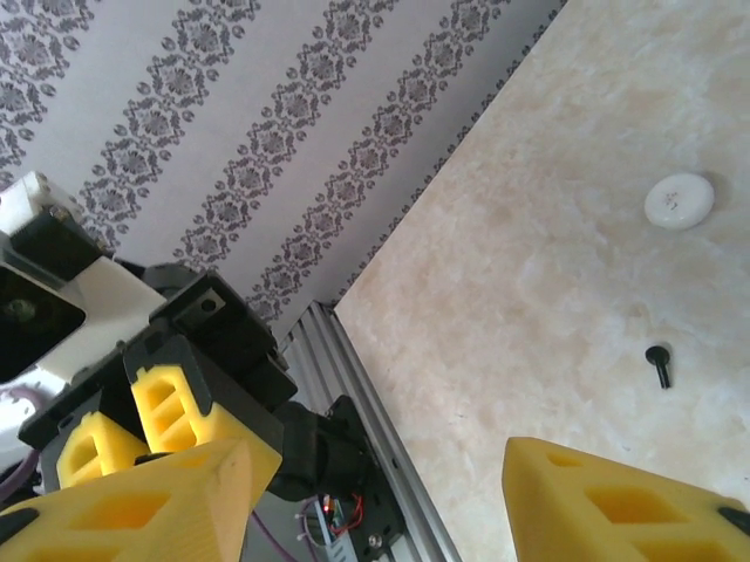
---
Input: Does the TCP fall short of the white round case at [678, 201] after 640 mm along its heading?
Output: No
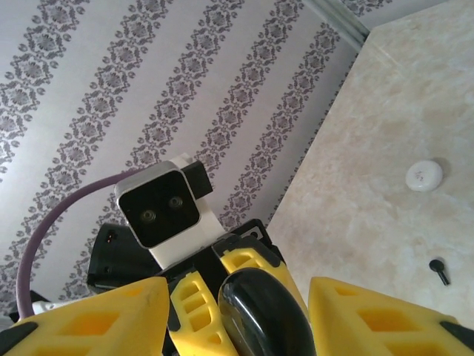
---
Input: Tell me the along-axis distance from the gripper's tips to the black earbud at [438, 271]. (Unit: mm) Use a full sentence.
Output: Depth-wise, along the approach, the black earbud at [438, 271] lies in front of the fingers by 205 mm.
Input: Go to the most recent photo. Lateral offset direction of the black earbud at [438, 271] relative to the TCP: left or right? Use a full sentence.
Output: To grasp the black earbud at [438, 271], the jaws have to slide right.
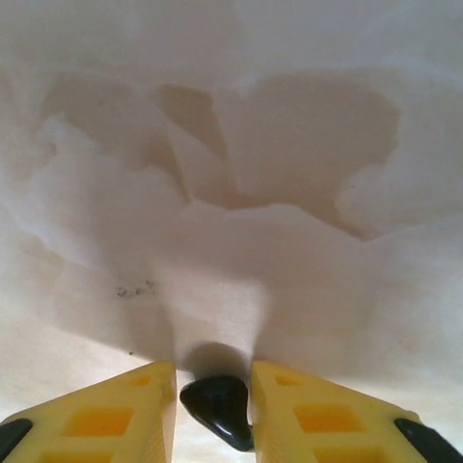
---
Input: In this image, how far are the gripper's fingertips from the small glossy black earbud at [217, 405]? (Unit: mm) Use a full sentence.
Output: The gap between the jaw tips and the small glossy black earbud at [217, 405] is about 6 mm.
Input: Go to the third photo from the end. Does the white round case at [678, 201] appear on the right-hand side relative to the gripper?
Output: Yes
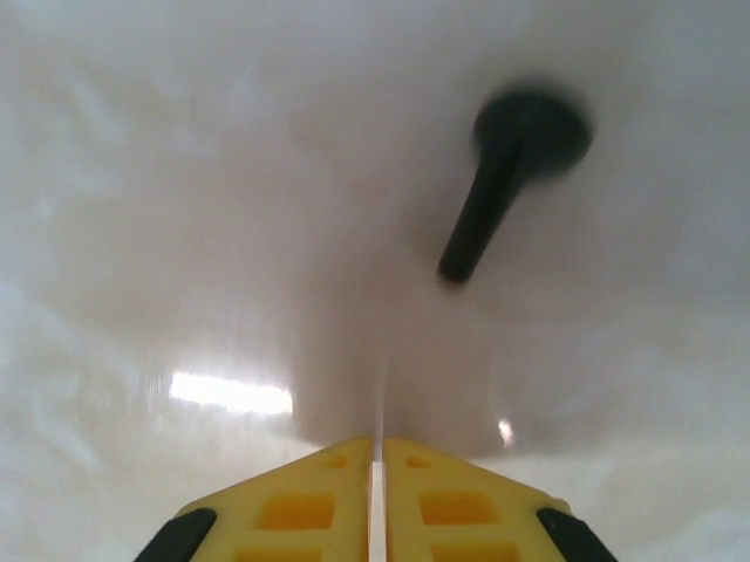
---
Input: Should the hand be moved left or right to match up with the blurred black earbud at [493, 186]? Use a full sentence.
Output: Horizontally, the blurred black earbud at [493, 186] is offset from the gripper to the right.
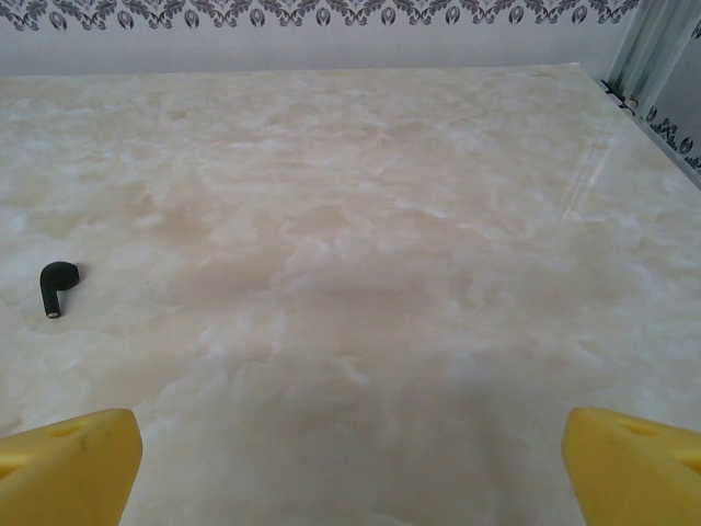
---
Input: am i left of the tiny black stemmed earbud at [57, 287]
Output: No
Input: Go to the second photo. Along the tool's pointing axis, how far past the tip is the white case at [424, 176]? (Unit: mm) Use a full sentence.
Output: Only counting the approach direction, the white case at [424, 176] is forward of the fingertip plane by 310 mm.
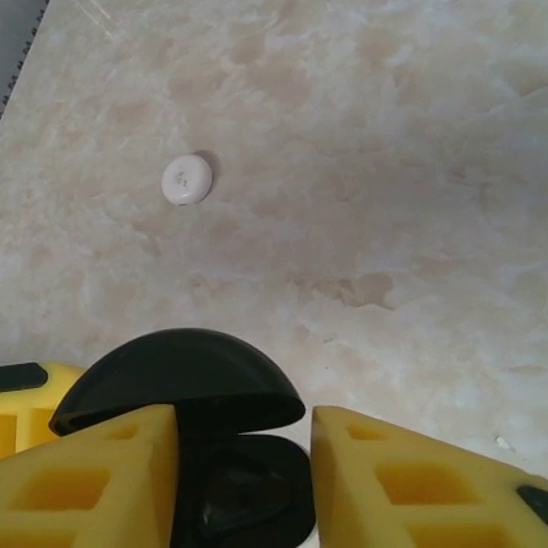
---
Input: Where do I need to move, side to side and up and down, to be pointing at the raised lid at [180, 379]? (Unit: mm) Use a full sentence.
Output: The planar move that aligns the end effector with the raised lid at [180, 379] is 11 mm left and 9 mm up.
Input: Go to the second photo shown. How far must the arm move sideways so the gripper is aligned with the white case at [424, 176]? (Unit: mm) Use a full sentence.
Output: The left/right gap between the gripper fingers and the white case at [424, 176] measures 271 mm right.
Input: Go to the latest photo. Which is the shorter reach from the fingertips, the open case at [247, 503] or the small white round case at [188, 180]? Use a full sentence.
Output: Of the open case at [247, 503] and the small white round case at [188, 180], the fingers are closer to the open case.
